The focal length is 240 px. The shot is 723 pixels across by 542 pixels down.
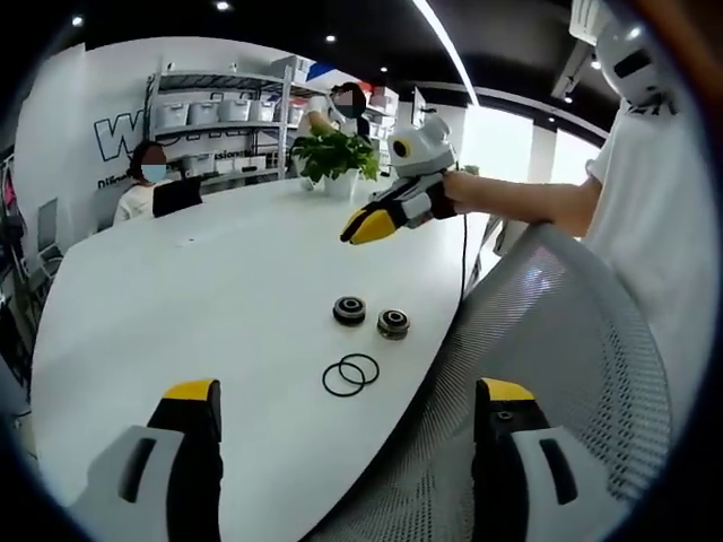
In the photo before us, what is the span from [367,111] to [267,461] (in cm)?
483.8

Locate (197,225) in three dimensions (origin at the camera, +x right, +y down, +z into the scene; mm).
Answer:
(-485, -150, 602)

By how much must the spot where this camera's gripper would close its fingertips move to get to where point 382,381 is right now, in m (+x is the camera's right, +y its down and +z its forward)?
(0.024, 0.054, 0.118)

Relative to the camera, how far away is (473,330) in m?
0.286

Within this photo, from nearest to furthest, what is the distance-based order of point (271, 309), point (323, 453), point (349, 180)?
1. point (323, 453)
2. point (271, 309)
3. point (349, 180)

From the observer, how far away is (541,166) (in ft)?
12.360

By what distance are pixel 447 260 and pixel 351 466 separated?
0.462 meters

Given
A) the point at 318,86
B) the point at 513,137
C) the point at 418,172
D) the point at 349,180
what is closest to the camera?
the point at 418,172

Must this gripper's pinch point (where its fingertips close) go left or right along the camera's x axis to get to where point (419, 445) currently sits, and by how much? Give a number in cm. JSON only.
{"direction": "right", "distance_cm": 5.4}

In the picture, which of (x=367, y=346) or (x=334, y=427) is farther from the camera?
(x=367, y=346)

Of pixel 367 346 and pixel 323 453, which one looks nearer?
pixel 323 453

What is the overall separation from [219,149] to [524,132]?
5.916 metres

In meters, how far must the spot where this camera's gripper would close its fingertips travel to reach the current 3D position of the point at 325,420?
0.110

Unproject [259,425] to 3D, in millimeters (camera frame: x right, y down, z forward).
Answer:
(-88, 137, 173)

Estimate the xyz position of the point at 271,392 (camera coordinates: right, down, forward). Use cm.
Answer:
(-8.4, 11.7, 20.7)

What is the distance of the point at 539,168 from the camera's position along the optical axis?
12.535ft

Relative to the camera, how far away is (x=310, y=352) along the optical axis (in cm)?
25.9

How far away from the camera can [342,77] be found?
3223 mm

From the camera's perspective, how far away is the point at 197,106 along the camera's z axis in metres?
1.372

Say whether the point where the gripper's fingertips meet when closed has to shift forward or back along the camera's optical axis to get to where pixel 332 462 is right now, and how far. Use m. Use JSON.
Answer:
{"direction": "forward", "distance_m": 0.037}

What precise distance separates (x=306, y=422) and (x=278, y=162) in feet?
9.372

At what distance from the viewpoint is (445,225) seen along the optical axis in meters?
0.763

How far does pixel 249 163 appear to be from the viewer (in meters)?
2.362

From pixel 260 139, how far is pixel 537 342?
3297mm

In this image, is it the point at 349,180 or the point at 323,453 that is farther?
the point at 349,180

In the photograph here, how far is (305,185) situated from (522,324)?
1104mm

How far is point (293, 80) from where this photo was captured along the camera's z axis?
2074 millimetres
